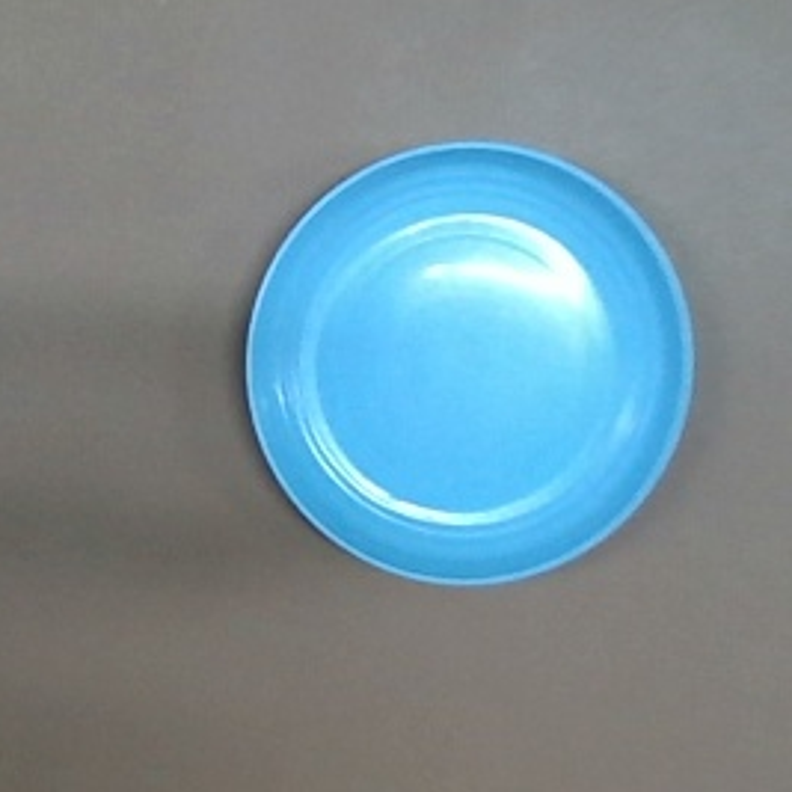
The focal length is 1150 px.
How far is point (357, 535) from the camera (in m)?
0.532
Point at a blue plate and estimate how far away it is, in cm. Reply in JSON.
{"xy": [473, 339], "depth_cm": 52.4}
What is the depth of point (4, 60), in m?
0.508
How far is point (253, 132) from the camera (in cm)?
51.2
